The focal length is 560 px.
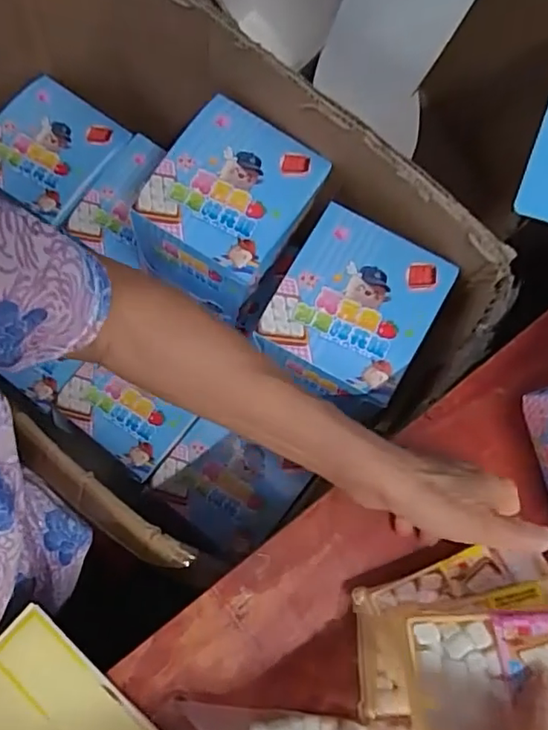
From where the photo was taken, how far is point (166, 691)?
14.02 inches

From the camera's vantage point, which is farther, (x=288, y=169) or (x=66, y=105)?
(x=66, y=105)

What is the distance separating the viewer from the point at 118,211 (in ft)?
2.364

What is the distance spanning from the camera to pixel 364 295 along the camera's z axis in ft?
1.843

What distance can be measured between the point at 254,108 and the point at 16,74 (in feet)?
1.221

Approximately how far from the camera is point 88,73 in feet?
2.381

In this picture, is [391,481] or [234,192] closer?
[391,481]

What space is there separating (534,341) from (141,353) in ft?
1.035

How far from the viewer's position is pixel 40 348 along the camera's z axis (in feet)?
1.020

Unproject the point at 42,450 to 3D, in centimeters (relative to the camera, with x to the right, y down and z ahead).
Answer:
(-19.5, 7.4, 43.9)

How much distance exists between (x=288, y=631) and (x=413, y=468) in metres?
0.160

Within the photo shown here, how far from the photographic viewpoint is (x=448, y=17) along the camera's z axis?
863 millimetres

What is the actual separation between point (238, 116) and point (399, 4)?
0.403m

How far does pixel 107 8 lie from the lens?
632mm

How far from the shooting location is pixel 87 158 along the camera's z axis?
721 mm

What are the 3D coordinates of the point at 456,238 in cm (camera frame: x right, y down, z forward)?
(16.7, -11.3, 56.8)

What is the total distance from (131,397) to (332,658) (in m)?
0.368

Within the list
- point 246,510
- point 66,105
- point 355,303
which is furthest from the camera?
point 66,105

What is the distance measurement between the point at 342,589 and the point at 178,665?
130mm

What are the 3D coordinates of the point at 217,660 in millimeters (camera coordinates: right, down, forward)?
(-41, 211, 368)

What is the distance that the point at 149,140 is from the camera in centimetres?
74.9

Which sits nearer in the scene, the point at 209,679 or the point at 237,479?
the point at 209,679

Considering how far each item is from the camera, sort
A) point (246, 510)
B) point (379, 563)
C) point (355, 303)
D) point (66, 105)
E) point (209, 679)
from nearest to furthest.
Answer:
1. point (209, 679)
2. point (379, 563)
3. point (355, 303)
4. point (246, 510)
5. point (66, 105)
